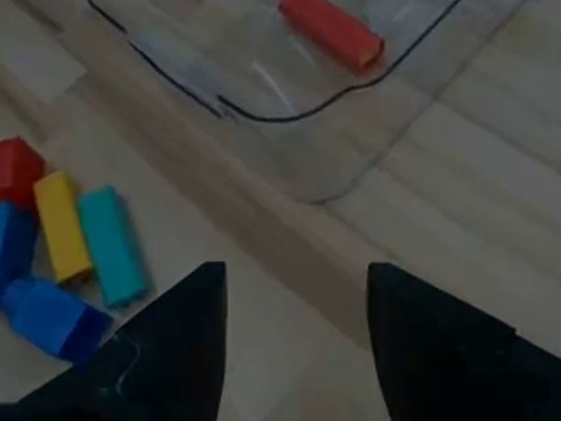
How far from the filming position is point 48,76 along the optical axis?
41.7 centimetres

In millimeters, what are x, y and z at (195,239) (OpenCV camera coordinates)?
(-51, 17, 339)

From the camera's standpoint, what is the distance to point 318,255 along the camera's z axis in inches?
12.61

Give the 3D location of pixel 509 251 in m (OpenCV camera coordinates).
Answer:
(0.117, 0.021, 0.301)

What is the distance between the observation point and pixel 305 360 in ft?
0.98

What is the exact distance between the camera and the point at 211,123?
0.37m

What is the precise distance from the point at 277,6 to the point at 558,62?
0.18 m

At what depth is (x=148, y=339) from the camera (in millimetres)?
72

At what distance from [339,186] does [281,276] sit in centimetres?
6.2

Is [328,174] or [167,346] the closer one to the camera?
[167,346]

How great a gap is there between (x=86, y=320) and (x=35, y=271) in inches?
2.83

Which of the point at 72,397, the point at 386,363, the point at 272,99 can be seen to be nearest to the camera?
the point at 72,397

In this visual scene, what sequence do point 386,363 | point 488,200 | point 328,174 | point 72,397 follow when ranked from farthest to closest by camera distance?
1. point 328,174
2. point 488,200
3. point 386,363
4. point 72,397

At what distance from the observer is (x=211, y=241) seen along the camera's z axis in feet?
1.10

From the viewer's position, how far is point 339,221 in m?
0.33

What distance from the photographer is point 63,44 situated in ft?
1.40

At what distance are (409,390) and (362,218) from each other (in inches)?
9.44

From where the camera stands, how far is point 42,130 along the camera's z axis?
396mm

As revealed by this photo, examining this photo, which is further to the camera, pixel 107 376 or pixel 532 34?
pixel 532 34

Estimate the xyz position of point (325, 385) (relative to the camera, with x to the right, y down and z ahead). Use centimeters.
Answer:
(2.2, 8.8, 29.2)

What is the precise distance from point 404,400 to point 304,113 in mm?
285

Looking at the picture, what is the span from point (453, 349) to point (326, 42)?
313 mm
